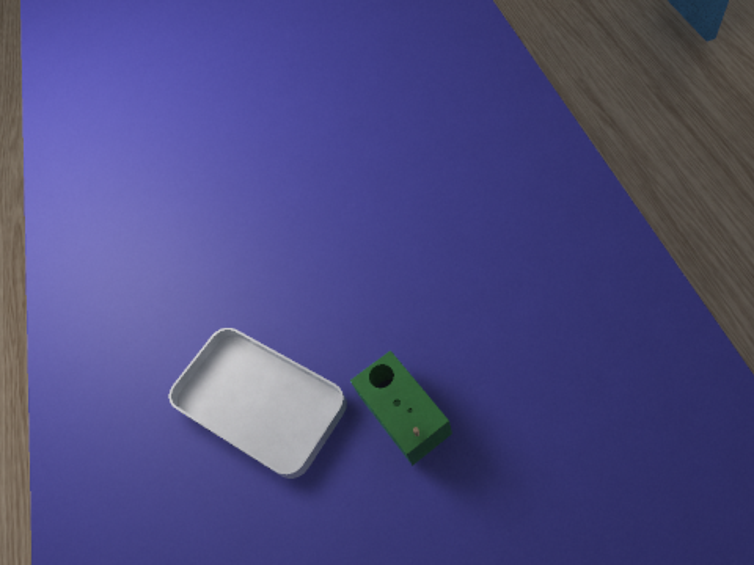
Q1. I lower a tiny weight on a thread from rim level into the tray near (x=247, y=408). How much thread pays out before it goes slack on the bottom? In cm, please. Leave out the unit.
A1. 2

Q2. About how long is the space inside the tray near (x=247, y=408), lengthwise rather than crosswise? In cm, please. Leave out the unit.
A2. 21

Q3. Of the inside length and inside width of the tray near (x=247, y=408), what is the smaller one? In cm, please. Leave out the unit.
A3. 12

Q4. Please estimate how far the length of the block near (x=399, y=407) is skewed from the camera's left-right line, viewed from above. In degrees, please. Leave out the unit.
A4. 55

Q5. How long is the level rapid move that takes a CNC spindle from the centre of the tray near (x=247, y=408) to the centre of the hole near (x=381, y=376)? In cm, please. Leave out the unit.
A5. 17

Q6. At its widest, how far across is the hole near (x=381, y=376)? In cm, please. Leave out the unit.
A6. 3

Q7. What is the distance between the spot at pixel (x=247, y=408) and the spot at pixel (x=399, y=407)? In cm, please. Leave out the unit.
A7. 21

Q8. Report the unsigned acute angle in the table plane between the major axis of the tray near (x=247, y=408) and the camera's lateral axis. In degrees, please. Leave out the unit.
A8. 33

